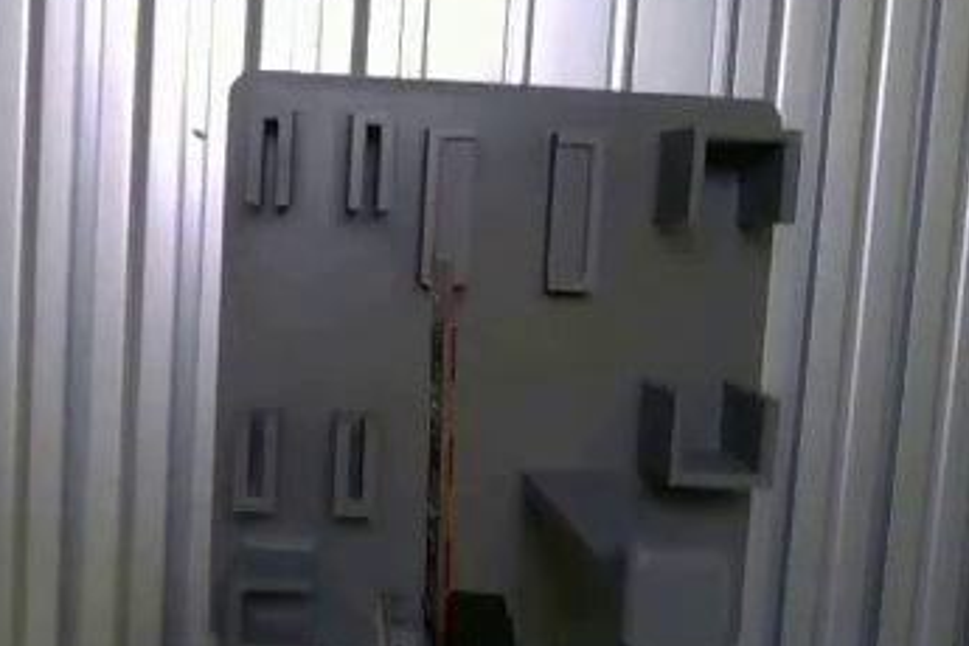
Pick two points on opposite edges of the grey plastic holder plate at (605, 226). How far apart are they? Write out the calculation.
True size ≈ 20.5 cm
Opposite edges: (219, 360), (758, 382)
Size in pixels = √((758 - 219)² + (382 - 360)²) = 539 px
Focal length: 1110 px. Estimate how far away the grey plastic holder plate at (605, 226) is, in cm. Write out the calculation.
Depth = focal length · true size / size in pixels = 1110 · 20.5 / 539 = 42.2 cm
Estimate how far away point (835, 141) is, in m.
0.423
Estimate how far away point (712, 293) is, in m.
0.419
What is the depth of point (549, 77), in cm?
41.5
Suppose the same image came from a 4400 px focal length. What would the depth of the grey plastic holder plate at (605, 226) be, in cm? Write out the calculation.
Depth = focal length · true size / size in pixels = 4400 · 20.5 / 539 = 167.3 cm
